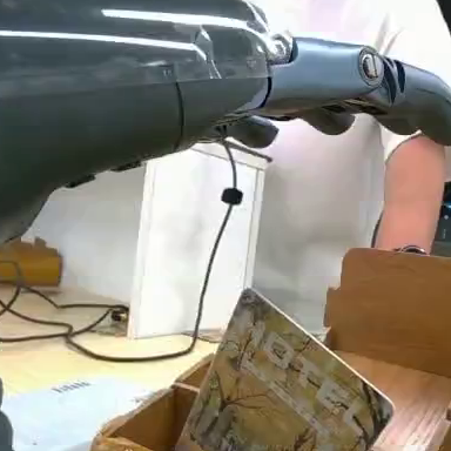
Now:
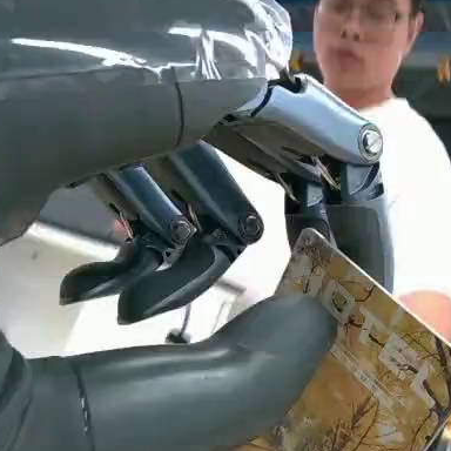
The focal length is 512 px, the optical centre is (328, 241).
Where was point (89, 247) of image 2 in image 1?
hidden
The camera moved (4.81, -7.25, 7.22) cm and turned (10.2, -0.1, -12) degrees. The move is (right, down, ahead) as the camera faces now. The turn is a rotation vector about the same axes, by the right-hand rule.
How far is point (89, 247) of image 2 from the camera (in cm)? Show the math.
Match in image 1: hidden, so can't triangulate
Estimated depth ≈ 55.4 cm
